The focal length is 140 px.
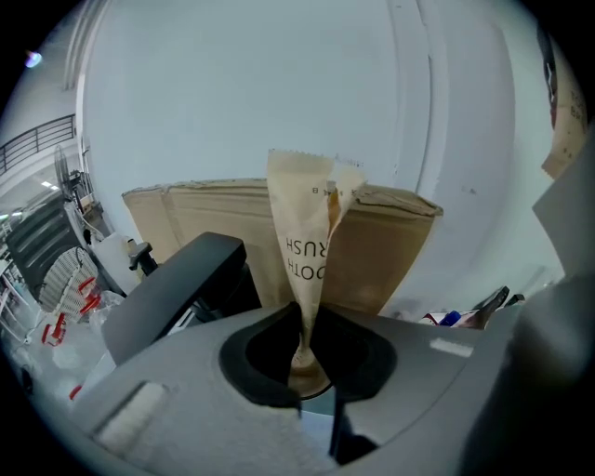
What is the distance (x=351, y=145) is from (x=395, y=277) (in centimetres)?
13.0

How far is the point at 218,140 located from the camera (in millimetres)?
136

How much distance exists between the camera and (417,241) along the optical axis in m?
0.096

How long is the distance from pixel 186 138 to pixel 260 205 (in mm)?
169

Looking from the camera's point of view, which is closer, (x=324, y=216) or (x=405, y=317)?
(x=324, y=216)

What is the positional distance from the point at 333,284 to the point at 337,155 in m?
0.127

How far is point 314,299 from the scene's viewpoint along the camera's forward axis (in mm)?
92

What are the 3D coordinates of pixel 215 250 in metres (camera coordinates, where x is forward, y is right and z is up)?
(0.091, -0.060, -0.011)

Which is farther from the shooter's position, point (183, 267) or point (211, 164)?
point (211, 164)

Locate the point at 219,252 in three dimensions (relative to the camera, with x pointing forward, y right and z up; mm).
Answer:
(90, -55, -12)

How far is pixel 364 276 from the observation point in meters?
0.127

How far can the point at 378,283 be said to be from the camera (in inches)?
4.98

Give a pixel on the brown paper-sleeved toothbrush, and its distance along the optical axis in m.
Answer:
[307, 243], 0.084 m

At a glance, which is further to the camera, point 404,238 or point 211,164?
point 211,164

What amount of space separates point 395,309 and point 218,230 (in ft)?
0.810

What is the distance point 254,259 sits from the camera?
0.529 feet

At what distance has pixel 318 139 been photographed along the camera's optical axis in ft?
0.370

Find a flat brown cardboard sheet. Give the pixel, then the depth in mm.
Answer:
(390, 246), 106 mm

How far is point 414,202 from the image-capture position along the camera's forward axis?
0.086m
